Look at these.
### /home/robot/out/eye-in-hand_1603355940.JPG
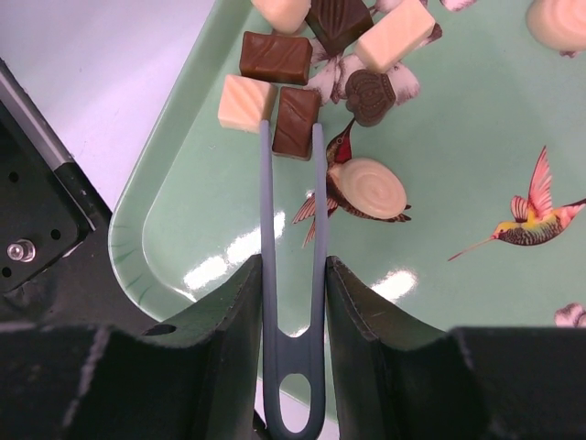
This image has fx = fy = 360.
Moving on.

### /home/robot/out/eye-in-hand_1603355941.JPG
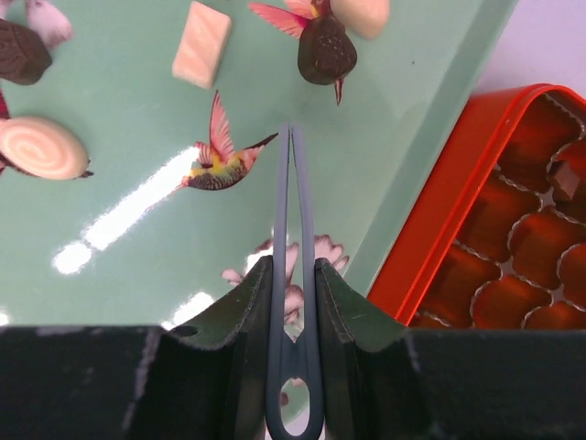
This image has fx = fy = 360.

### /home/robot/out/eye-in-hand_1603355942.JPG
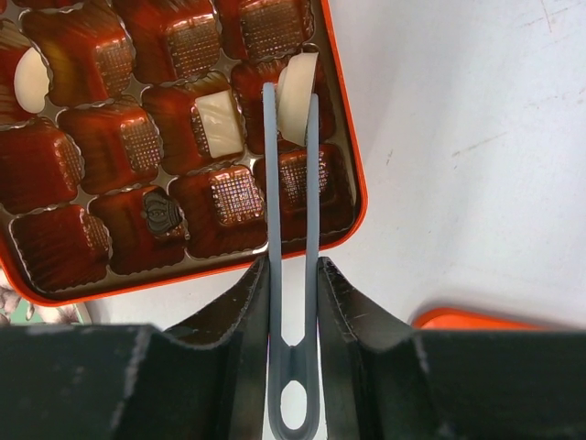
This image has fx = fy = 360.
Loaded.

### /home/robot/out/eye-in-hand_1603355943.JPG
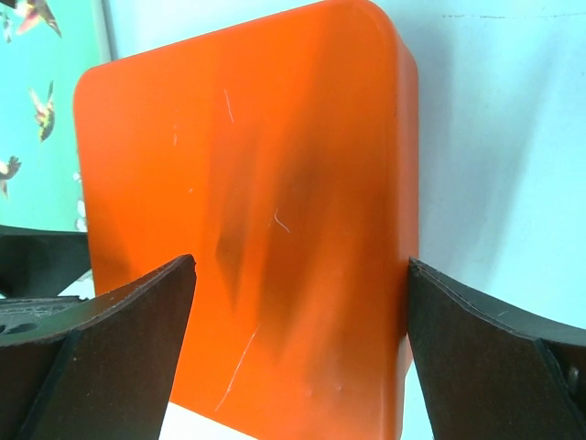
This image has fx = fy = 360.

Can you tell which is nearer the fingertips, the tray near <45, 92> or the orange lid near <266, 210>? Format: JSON {"estimate": "orange lid"}
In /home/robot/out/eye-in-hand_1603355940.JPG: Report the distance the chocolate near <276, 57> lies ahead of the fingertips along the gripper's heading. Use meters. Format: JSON {"estimate_m": 0.092}
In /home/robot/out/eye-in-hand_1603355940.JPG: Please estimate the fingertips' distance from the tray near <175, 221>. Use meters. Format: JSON {"estimate_m": 0.090}
